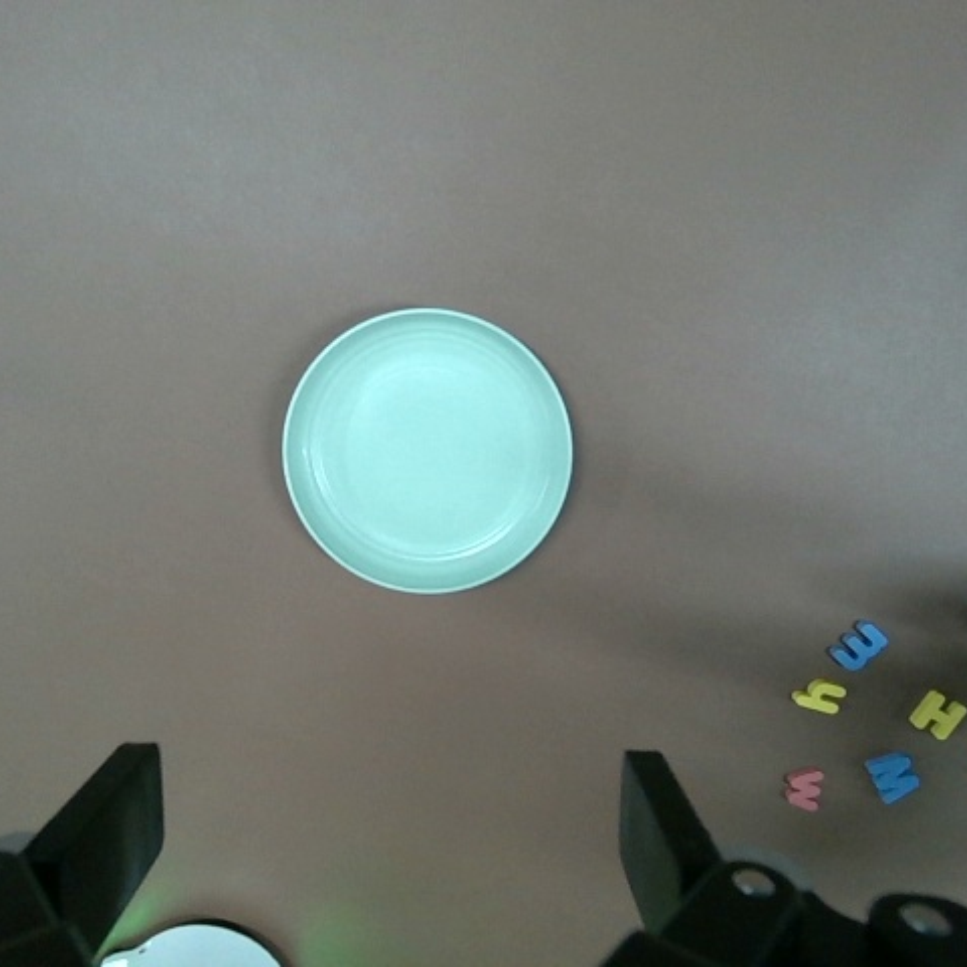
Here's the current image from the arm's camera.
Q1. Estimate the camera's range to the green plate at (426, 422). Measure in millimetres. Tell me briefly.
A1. The estimated depth of the green plate at (426, 422) from the camera is 554 mm.

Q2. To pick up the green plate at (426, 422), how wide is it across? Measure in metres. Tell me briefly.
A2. The width across the green plate at (426, 422) works out to 0.198 m.

